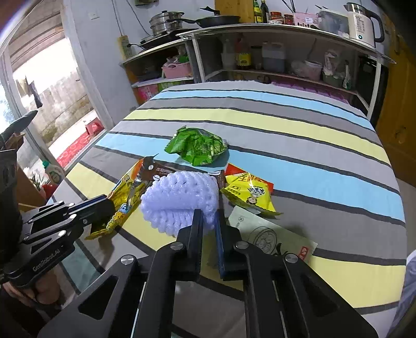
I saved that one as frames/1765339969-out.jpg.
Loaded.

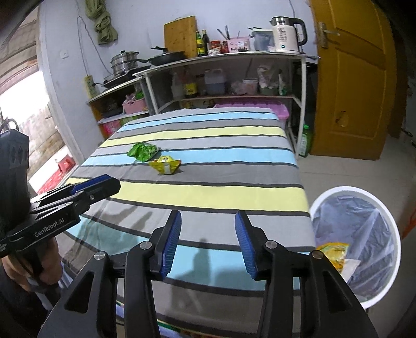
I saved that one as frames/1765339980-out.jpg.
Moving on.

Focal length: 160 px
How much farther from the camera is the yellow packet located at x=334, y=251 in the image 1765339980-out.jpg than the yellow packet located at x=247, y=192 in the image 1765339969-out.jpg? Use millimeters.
108
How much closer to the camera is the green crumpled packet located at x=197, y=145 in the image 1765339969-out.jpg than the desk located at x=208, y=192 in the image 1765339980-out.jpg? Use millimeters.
53
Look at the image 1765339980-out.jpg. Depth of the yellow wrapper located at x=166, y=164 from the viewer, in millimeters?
267
